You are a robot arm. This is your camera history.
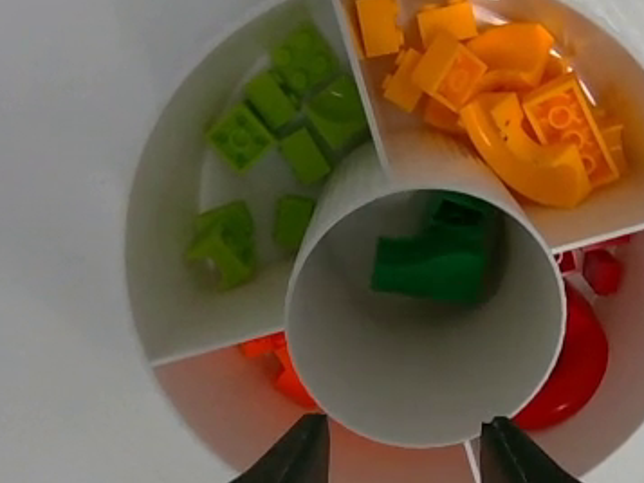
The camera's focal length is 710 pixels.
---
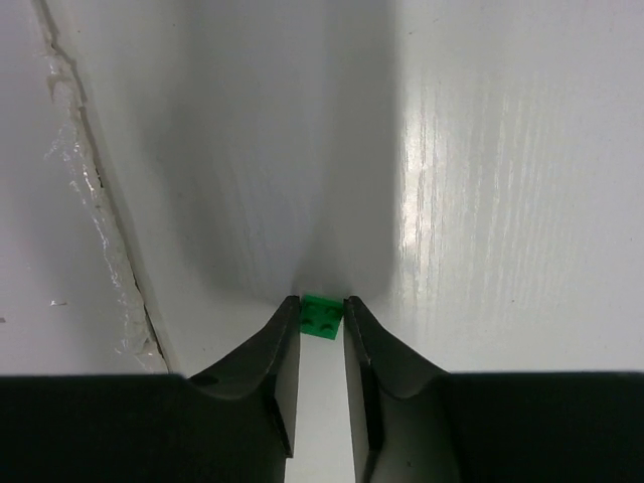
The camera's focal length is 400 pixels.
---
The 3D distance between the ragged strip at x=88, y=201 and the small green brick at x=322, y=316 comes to 8.6 cm.
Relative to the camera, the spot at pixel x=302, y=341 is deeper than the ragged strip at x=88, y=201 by 2.5 cm.
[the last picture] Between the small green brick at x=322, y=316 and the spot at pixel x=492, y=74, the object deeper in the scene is the small green brick at x=322, y=316.
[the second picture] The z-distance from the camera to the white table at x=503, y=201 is 12.2 cm.
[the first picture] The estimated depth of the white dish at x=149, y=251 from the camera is 19.3 cm.
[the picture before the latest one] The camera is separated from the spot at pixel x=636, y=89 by 17.1 cm.
